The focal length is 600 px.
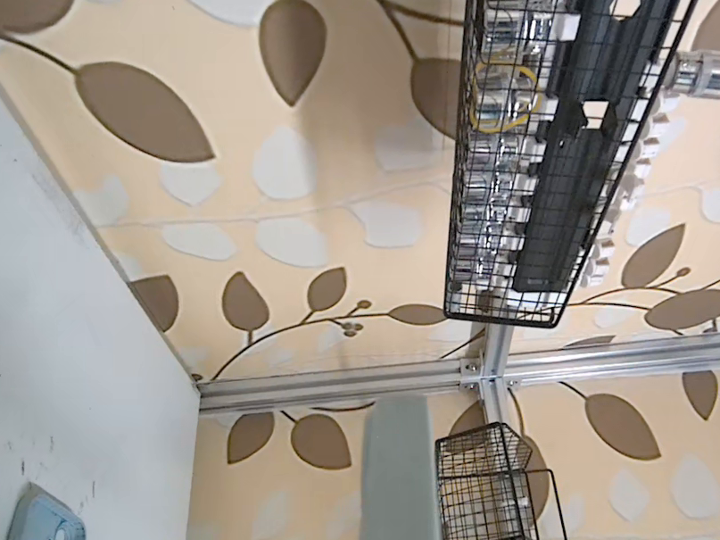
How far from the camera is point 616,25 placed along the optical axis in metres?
0.297

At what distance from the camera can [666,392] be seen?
82.1 cm

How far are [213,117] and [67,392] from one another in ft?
0.798

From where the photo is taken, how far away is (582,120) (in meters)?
0.325

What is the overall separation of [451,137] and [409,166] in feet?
0.157

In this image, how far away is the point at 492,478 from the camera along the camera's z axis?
0.729 m

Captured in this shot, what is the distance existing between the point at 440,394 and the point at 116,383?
44.5 centimetres

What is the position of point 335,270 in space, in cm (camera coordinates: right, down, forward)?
(-2.5, 0.3, 68.4)

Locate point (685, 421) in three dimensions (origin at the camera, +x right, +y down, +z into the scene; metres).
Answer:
(0.459, 0.200, 0.792)

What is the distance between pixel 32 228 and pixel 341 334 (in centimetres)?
39.4

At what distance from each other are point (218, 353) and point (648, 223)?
55.0cm

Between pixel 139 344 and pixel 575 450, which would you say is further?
pixel 575 450

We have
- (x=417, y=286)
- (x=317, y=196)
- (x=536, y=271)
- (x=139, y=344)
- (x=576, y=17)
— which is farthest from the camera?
(x=417, y=286)

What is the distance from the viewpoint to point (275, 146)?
0.554m

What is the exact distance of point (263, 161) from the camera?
565 mm

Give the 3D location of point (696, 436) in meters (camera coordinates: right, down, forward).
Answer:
(0.467, 0.216, 0.777)

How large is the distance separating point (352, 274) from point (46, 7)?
14.32 inches

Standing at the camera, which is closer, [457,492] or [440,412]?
[457,492]

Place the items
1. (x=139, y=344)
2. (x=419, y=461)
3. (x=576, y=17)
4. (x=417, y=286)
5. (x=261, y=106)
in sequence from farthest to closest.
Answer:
(x=417, y=286)
(x=139, y=344)
(x=261, y=106)
(x=576, y=17)
(x=419, y=461)

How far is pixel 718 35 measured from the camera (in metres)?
0.486

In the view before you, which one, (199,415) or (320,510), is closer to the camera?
(320,510)

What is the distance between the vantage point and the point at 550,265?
415mm

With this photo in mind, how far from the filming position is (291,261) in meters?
0.671
